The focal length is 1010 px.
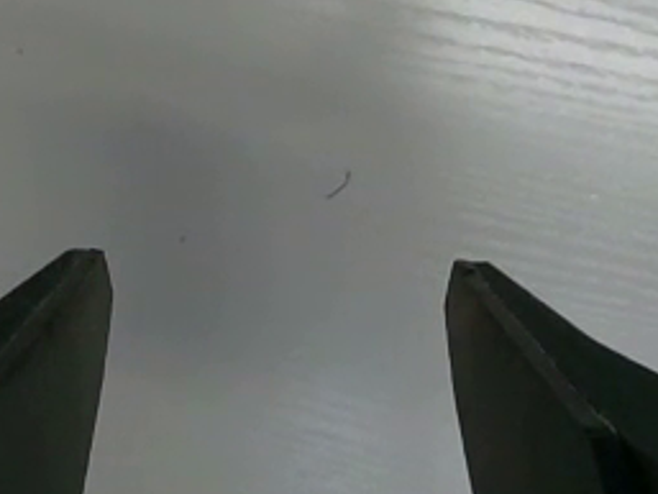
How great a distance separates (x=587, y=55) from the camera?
0.29 meters

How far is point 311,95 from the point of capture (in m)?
0.30

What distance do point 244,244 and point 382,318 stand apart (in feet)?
0.15

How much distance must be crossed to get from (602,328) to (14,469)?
233 millimetres

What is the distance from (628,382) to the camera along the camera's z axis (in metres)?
0.10

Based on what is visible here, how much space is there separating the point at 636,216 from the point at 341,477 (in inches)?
4.69

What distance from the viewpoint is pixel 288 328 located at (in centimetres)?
31.1

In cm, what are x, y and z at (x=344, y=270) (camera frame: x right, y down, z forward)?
(0.4, 0.6, 30.7)

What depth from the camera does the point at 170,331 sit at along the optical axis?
0.31m

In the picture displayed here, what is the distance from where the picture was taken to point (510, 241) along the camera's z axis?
0.993ft

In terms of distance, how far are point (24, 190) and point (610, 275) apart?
17.9 centimetres

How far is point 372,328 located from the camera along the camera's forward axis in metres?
0.31

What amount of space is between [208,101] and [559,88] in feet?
0.34

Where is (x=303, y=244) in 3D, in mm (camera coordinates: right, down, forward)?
(-8, -1, 306)

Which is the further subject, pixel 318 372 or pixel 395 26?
pixel 318 372

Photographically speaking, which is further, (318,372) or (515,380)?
(318,372)

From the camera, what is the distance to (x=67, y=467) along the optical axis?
0.13 meters

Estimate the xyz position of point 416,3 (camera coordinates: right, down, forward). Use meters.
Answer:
(0.025, -0.071, 0.290)

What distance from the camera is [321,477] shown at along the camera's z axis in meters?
0.32

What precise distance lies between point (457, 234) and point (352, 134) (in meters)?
0.04

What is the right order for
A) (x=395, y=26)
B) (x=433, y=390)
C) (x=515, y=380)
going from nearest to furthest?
1. (x=515, y=380)
2. (x=395, y=26)
3. (x=433, y=390)

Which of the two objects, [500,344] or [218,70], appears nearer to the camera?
[500,344]

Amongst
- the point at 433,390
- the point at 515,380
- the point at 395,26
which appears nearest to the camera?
the point at 515,380
